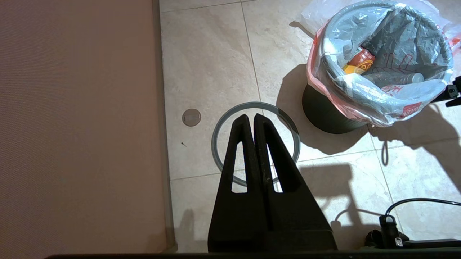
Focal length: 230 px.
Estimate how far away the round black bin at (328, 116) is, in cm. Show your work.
Real size ~ 16.3 cm
Endpoints: (302, 99), (350, 131)
Apparent size = sqrt((350 - 302)**2 + (131 - 99)**2) = 58 px
Depth = focal length * real size / apparent size = 230 * 16.3 / 58 = 64.6 cm
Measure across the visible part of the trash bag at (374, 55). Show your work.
Real size ~ 24.7 cm
Endpoints: (331, 17), (428, 103)
Apparent size = sqrt((428 - 331)**2 + (103 - 17)**2) = 130 px
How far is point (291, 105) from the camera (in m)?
0.727
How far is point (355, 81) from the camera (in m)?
0.432
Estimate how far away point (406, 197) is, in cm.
63.4
